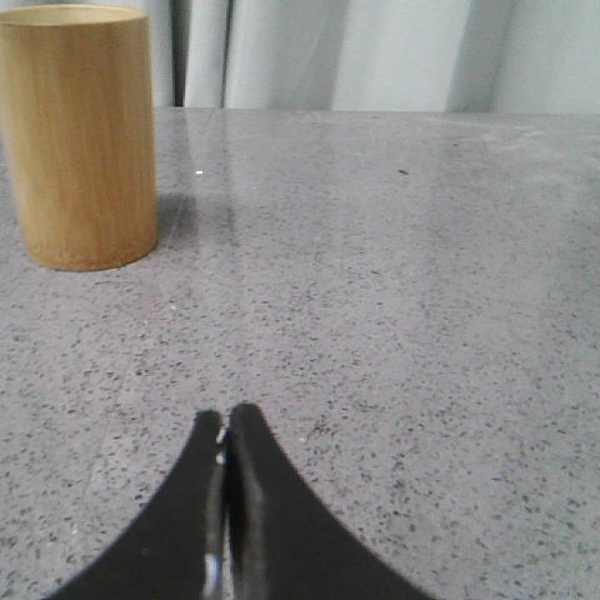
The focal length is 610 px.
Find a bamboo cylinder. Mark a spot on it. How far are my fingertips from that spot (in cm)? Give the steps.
Where the fingertips would meet: pixel (241, 454), depth ≈ 11.7 cm
Bamboo cylinder: pixel (74, 136), depth ≈ 30.4 cm
Forward = object depth - fingertip depth = 30.4 - 11.7 = 18.7 cm
Right of the fingertips ≈ -7.8 cm
Down from the fingertips ≈ -10.5 cm
Total distance = √(forward² + right² + down²) = √(18.7² + (-7.8)² + (-10.5)²) = 22.8 cm
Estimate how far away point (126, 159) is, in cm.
32.6
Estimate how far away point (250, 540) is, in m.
0.07
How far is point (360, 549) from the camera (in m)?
0.07
